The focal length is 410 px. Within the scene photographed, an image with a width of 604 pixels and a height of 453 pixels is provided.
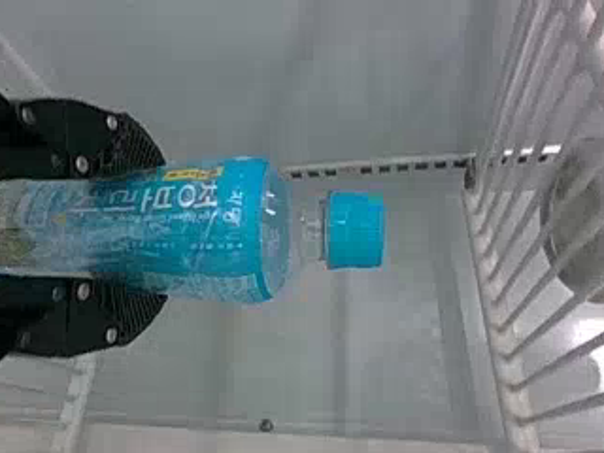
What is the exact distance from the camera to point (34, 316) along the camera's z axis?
116mm

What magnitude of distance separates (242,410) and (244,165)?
213 millimetres

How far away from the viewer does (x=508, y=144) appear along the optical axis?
245 mm

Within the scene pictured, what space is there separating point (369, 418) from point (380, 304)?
7.7 cm

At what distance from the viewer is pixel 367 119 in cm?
28.0

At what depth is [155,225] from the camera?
134 millimetres

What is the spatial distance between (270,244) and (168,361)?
21.9 cm

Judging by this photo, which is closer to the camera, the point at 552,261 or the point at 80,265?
the point at 80,265

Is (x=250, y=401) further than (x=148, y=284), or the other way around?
(x=250, y=401)

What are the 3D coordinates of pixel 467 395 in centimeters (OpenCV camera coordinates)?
(10.7, 11.0, 26.9)

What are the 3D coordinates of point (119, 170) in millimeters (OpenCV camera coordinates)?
(-68, -21, 149)

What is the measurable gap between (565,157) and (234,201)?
13.0cm

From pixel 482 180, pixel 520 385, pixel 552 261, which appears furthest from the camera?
pixel 482 180

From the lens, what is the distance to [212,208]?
0.424ft

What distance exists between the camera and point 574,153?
155 mm

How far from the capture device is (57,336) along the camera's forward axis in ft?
0.40

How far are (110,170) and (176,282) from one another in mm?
48

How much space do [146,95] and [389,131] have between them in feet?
0.55

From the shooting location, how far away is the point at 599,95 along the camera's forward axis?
136 millimetres

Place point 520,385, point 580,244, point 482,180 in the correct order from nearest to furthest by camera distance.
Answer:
point 580,244 → point 520,385 → point 482,180

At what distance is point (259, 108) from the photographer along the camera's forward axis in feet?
0.90

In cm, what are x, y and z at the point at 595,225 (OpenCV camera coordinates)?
(9.7, 0.0, 13.7)
